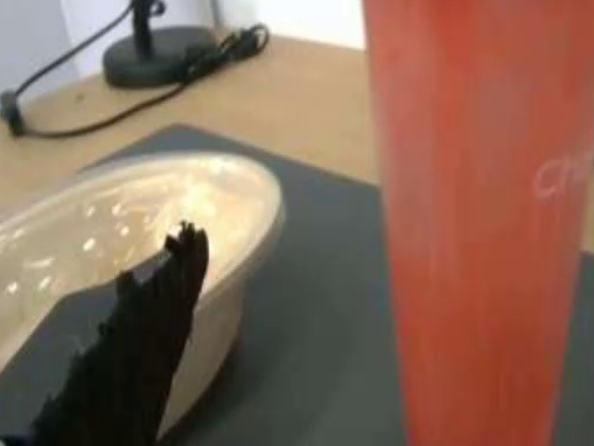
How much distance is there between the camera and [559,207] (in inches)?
6.10

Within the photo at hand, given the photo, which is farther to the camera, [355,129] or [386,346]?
[355,129]

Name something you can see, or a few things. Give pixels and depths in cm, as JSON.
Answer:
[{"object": "cup", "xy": [494, 217], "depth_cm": 15.2}]

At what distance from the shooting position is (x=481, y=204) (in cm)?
15.1

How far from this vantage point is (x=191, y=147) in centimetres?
57.3

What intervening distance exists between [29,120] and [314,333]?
49.1 centimetres

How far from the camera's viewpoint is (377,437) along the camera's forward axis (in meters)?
0.273

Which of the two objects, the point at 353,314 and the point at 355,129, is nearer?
the point at 353,314

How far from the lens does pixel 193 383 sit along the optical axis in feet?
0.935

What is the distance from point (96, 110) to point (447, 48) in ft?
2.064

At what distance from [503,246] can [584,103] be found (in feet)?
0.121

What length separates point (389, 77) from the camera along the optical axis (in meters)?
0.152

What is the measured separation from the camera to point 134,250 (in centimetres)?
35.8

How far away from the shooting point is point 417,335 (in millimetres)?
184

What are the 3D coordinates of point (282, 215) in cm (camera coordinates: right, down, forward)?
(-0.7, -0.3, 31.6)

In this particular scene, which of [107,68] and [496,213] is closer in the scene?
[496,213]

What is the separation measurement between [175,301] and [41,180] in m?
0.506

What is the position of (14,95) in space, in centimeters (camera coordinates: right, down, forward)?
(-30.8, -10.5, 69.3)
